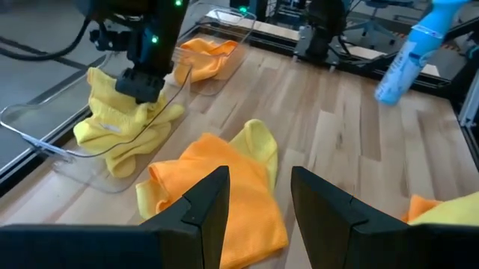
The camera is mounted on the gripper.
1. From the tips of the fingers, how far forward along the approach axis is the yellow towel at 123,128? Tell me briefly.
Estimated 9.5 inches.
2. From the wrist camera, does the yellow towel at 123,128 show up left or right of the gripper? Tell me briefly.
Left for the yellow towel at 123,128.
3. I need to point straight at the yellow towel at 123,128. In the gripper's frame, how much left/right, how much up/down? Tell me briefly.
Go 7.3 inches left and 2.1 inches down.
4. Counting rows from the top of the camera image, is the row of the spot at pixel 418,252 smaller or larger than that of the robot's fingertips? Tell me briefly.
The row number is larger for the spot at pixel 418,252.
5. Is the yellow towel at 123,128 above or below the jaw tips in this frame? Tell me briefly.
In the frame, the yellow towel at 123,128 is above the jaw tips.
